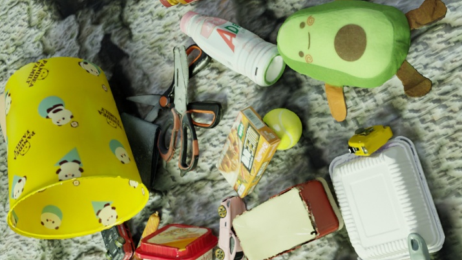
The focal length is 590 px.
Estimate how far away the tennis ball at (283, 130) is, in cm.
92.6
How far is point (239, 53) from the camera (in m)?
0.934
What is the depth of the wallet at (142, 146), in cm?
109.5
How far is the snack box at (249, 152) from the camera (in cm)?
94.1
